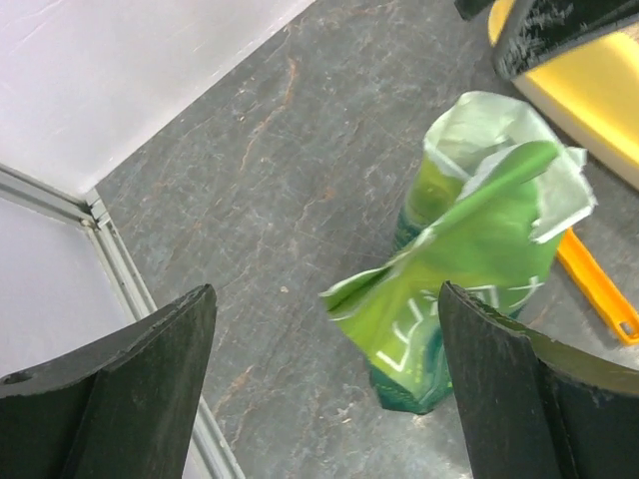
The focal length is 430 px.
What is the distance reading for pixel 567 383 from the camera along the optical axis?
0.068 meters

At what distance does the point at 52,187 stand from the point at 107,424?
0.665 meters

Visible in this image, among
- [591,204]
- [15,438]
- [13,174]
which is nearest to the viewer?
[15,438]

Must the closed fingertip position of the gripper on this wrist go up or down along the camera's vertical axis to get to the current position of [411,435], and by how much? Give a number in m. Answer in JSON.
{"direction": "down", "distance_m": 0.174}

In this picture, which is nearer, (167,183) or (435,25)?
(435,25)

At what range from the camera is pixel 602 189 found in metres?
0.430

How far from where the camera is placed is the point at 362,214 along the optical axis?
0.506 metres

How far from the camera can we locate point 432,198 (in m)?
0.272

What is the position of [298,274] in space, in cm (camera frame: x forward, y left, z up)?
(50.8, 2.5, -4.2)

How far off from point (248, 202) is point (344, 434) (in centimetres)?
30.0

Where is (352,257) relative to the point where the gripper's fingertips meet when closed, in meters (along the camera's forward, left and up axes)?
(0.343, -0.036, -0.002)

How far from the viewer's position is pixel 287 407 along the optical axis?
46.5 centimetres

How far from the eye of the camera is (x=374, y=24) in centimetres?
58.4

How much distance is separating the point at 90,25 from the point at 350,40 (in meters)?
0.322

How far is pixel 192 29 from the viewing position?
1.897 feet

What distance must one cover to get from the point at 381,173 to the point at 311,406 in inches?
10.87

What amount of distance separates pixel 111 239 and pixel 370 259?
38.5cm

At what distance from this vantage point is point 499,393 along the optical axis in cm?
9.5

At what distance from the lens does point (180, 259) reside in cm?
56.7

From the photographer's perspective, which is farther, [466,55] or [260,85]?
[260,85]

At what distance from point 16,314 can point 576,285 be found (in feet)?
1.860

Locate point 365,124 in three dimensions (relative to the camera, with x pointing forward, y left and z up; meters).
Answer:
(0.541, -0.058, 0.145)

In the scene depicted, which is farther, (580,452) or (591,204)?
(591,204)

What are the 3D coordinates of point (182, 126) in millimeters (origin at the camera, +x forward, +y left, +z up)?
(637, 201, 166)

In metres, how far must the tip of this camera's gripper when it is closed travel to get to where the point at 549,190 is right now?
0.151

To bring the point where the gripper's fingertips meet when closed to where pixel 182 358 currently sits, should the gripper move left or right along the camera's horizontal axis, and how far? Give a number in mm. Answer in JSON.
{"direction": "left", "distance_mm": 39}

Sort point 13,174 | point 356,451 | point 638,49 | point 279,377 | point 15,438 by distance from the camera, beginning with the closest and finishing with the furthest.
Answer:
point 15,438
point 638,49
point 356,451
point 279,377
point 13,174
